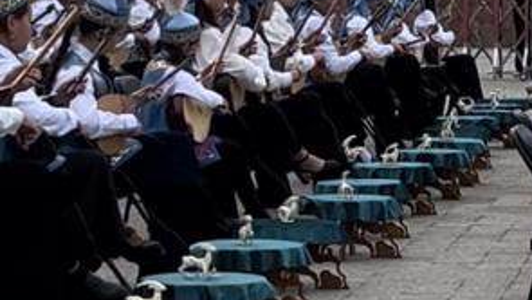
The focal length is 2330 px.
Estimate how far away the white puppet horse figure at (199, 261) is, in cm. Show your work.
Edges: (178, 270), (215, 270)
Physical size ~ 16.4 cm
Size in the image = 215 - 178 = 37 px
Depth = focal length * physical size / size in the image = 2330 * 16.4 / 37 = 1032.8 cm
